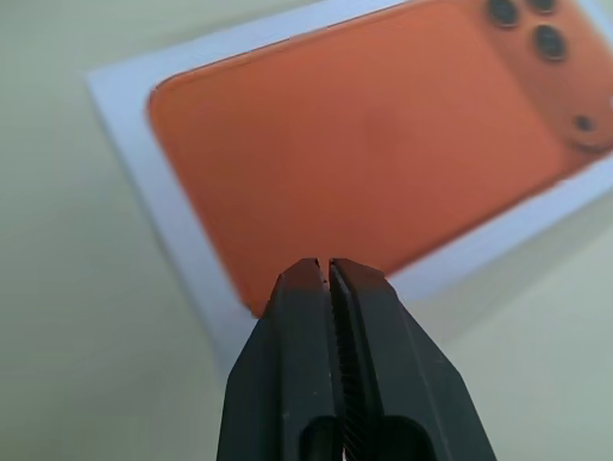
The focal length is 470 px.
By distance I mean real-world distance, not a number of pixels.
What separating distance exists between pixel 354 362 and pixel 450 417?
15 millimetres

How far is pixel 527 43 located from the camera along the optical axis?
186 millimetres

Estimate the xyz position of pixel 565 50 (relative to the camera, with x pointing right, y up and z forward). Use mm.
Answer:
(102, 70, 189)

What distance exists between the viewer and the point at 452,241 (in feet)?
0.464

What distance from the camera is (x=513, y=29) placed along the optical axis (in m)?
0.187

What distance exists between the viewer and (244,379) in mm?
65

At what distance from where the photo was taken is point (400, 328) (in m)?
0.070

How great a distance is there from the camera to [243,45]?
0.469ft

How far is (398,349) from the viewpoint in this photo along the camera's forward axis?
0.067m

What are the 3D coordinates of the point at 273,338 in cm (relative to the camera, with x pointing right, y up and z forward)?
(-0.5, -1.6, 7.0)

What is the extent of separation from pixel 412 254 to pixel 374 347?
6.8 cm

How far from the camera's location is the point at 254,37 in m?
0.145

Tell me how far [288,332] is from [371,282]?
0.062 ft

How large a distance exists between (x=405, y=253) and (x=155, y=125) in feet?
0.253

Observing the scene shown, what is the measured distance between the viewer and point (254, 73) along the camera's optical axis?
0.455 ft

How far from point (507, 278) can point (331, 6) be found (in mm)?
108

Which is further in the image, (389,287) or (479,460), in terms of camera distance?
(389,287)

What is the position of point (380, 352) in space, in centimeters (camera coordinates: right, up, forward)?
(1.0, -1.7, 6.6)
